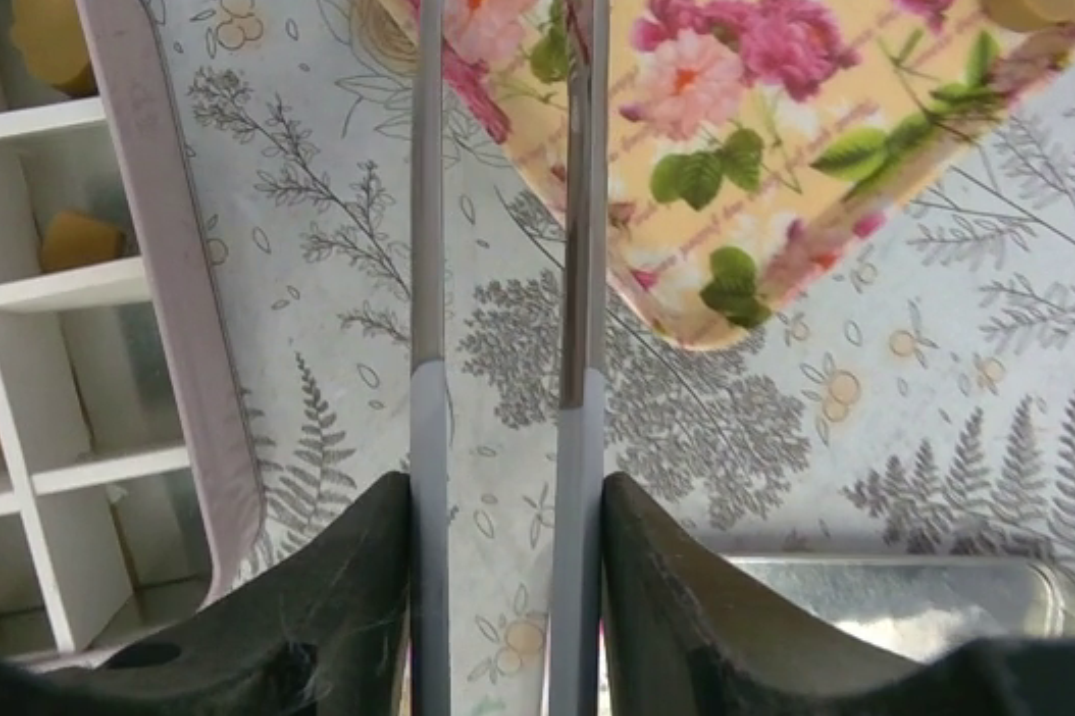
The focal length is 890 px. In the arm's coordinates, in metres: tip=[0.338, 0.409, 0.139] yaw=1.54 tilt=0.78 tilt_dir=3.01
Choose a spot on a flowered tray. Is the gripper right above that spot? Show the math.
Flowered tray: pixel (816, 68)
Spot straight below the gripper: (471, 399)
Error right in the image: about 0.107 m
Error up in the image: about 0.101 m
Image right, in the arm's axes = (cos(yaw), sin(yaw)) = (cos(1.54), sin(1.54)) = (0.031, 1.000)
Image up, in the arm's axes = (-sin(yaw), cos(yaw)) = (-1.000, 0.031)
Move = error right * image right + error up * image up = 0.107 * (0.031, 1.000) + 0.101 * (-1.000, 0.031) = (-0.098, 0.110) m
New position = tip + move = (0.338, 0.409) + (-0.098, 0.110) = (0.240, 0.519) m
Distance to move = sqrt((-0.098)^2 + 0.110^2) = 0.147 m
Lined up (within 0.02 m)? 0.147 >= 0.02, so no
